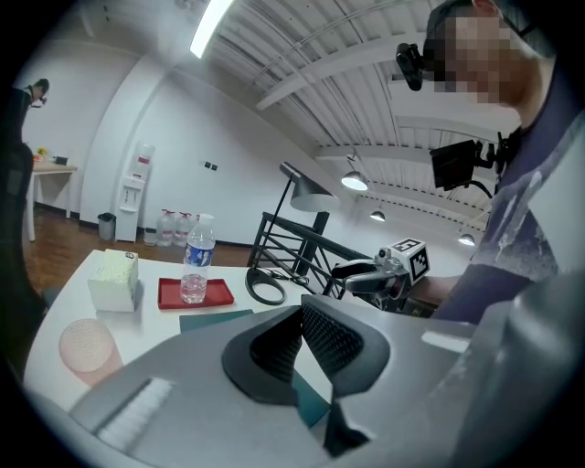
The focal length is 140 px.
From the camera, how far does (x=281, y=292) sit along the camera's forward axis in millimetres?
509

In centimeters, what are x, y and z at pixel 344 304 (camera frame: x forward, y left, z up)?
(8.4, -3.2, -5.0)

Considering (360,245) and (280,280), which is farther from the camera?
(360,245)

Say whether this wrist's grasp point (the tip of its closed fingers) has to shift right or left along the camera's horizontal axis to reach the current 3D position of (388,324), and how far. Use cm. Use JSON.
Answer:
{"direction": "right", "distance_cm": 3.5}

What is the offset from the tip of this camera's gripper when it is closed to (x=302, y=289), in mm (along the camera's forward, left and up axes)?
(490, -18, -214)

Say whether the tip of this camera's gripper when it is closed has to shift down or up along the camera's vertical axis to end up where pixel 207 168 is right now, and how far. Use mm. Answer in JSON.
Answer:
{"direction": "up", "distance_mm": 1087}

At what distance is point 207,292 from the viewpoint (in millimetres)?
346

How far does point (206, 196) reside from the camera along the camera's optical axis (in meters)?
2.086

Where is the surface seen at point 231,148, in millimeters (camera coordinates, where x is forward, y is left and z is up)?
(2105, 1138, 1449)

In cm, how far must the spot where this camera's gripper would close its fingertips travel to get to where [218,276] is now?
45.8

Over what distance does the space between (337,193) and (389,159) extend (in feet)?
7.479

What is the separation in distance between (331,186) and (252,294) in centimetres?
406.2

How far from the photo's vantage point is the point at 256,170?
2.517 metres

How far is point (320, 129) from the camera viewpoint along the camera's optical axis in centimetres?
239.3

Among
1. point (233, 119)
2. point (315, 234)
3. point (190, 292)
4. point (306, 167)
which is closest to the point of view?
point (190, 292)

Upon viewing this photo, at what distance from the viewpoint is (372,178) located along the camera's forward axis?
12.043ft

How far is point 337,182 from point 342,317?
454.7 cm

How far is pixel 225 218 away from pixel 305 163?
2249 millimetres

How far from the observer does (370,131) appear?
6.361ft

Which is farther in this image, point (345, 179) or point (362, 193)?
point (362, 193)

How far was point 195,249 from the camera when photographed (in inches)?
9.96

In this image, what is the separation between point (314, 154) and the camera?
3.193 meters

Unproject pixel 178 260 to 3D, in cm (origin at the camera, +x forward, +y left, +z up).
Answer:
(155.0, 161.7, -40.6)

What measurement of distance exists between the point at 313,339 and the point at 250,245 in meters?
2.998

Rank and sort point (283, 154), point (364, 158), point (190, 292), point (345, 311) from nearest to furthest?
point (345, 311)
point (190, 292)
point (364, 158)
point (283, 154)

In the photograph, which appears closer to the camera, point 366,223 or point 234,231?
point 234,231

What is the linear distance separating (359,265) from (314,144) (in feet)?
11.780
